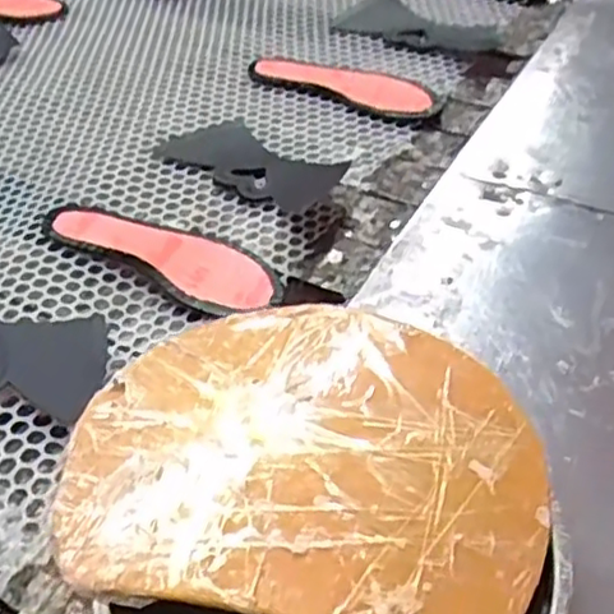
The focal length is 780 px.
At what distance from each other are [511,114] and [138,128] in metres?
0.37

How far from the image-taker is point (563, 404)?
501 millimetres

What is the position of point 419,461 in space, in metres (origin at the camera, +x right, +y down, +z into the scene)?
(0.057, 0.079, 0.394)

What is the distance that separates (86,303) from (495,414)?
35.5 centimetres

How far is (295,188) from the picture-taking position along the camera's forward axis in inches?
28.35

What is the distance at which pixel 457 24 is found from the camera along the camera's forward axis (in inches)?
38.30

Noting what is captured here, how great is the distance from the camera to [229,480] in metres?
0.39

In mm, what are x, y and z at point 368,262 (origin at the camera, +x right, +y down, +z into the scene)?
(51, -37, 651)

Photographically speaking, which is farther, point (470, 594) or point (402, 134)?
point (402, 134)

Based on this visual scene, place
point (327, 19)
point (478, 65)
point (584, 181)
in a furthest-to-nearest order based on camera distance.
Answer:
point (327, 19) → point (478, 65) → point (584, 181)

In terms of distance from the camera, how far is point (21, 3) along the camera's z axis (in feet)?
3.43

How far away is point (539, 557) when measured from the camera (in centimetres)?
35.7

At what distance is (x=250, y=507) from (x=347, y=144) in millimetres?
482

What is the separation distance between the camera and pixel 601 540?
0.43 metres

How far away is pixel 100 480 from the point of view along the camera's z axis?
1.300ft

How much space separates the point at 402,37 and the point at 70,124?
1.309ft

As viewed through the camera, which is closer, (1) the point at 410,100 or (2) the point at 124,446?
(2) the point at 124,446

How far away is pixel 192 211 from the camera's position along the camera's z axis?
2.342 ft

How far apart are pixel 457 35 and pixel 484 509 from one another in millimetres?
724

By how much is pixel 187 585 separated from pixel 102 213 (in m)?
0.42

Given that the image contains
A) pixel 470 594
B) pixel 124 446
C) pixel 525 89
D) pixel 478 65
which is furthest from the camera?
pixel 478 65

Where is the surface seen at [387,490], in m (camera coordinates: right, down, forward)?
(0.040, 0.091, 0.383)

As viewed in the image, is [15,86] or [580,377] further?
[15,86]
